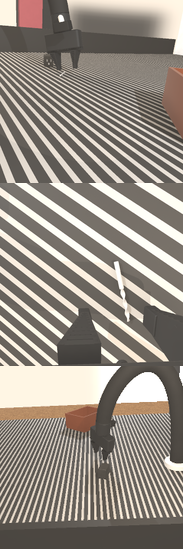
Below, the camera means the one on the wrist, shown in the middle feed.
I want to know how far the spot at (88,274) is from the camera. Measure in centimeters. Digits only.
12.6
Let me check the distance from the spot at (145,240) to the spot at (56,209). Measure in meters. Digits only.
0.083
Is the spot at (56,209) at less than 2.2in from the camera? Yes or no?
No.
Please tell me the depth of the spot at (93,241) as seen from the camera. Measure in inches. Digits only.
4.7
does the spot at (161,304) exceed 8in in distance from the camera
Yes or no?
No.
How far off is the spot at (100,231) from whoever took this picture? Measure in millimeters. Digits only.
118
